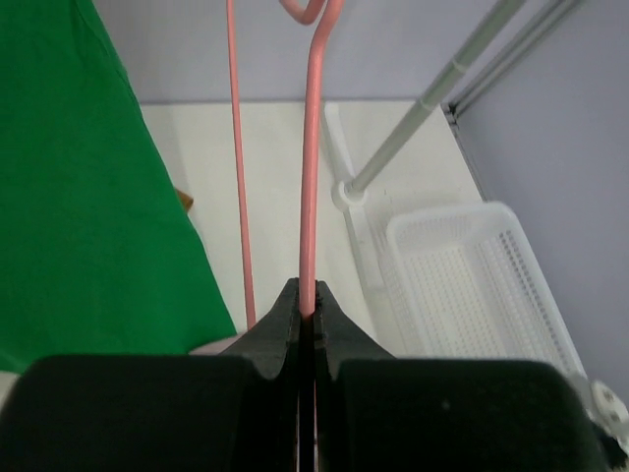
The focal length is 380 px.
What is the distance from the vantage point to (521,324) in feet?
2.100

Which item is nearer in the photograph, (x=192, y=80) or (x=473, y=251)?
(x=192, y=80)

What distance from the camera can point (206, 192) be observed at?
58.0cm

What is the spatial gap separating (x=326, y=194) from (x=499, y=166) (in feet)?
1.380

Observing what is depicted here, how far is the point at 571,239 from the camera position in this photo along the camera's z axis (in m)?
0.707

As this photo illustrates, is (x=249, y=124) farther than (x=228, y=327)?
Yes

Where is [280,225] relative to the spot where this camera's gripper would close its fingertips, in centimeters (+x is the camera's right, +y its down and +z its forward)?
(-5.4, -4.1, 45.3)

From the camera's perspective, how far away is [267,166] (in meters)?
0.632

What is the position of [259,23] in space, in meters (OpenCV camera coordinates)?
(-0.077, -0.296, 0.520)

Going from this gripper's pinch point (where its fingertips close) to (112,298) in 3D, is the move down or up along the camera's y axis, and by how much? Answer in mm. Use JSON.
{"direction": "down", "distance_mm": 45}

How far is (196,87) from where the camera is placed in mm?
598

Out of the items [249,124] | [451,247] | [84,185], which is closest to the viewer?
[84,185]

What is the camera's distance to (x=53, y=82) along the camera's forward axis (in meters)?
0.288

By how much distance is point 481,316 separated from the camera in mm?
668

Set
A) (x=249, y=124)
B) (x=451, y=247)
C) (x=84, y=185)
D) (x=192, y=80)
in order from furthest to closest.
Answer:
(x=451, y=247)
(x=249, y=124)
(x=192, y=80)
(x=84, y=185)

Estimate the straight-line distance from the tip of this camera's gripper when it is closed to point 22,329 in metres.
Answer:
0.296

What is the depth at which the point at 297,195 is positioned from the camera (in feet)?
2.072

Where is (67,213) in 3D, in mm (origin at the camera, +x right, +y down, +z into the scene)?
(-226, -23, 344)

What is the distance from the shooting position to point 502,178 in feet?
2.690

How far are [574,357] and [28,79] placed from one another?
74.0cm

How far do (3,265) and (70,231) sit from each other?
0.072 m

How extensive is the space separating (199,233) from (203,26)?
27.7 centimetres

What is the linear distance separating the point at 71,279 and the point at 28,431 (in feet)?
1.294

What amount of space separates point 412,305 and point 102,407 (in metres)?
0.507

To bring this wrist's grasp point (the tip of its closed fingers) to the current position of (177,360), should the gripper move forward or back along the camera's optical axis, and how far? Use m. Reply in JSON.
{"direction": "back", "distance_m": 0.114}

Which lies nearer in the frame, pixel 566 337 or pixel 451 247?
pixel 566 337

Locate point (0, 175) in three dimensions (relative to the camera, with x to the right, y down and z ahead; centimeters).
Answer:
(-22.7, -4.6, 27.2)
